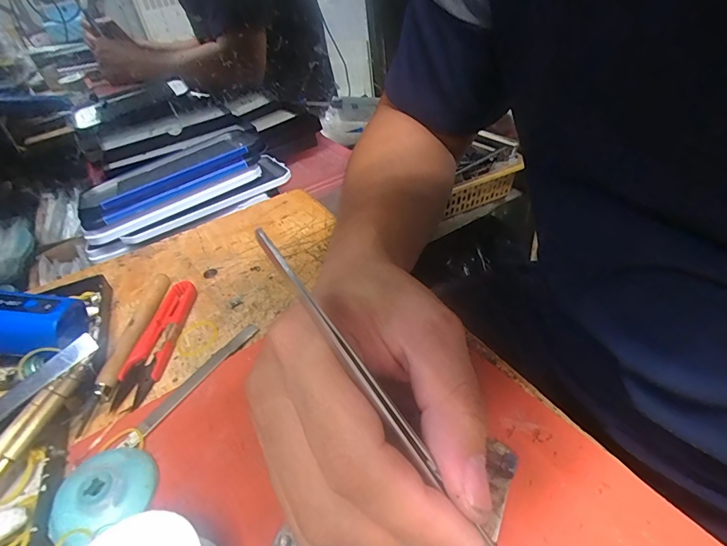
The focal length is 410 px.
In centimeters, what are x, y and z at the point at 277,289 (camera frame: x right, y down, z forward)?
(-6.3, 1.2, 30.1)

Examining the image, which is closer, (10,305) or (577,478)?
(577,478)

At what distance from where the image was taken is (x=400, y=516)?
0.11m

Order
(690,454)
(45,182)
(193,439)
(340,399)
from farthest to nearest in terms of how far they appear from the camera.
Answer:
(45,182)
(690,454)
(193,439)
(340,399)

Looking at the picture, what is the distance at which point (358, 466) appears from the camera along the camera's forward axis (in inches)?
4.44

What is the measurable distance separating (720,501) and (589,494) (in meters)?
0.20

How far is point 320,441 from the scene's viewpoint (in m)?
0.12

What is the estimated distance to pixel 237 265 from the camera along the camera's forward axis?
0.33 meters

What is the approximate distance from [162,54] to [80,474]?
2.372ft

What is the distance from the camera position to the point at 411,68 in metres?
0.34

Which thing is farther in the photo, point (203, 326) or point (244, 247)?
point (244, 247)

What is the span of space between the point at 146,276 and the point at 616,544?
339 mm

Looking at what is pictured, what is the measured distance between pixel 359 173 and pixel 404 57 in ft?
0.38

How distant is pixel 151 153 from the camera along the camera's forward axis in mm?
528

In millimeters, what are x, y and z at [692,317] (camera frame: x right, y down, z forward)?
(200, 27, 249)

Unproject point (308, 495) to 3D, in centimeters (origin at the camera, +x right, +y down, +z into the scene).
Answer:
(-1.6, 6.7, 12.3)

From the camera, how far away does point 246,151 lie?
1.303 feet

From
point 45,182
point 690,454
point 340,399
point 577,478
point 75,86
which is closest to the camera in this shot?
point 340,399

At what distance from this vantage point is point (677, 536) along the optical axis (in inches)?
5.99

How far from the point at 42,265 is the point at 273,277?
14.78 inches

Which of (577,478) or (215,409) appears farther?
(215,409)

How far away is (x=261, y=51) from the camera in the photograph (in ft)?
2.46

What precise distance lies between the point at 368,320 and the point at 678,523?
0.460 feet
